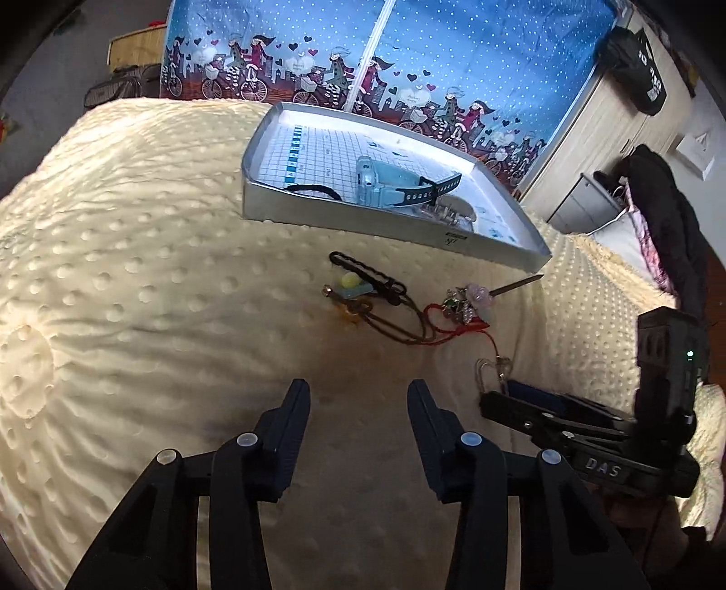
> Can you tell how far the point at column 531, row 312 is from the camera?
258 millimetres
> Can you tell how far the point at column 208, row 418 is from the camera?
100 millimetres
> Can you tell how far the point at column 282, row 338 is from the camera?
143 millimetres
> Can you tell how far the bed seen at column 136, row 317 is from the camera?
108 millimetres
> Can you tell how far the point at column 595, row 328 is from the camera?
288 millimetres
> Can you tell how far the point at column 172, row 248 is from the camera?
139 millimetres
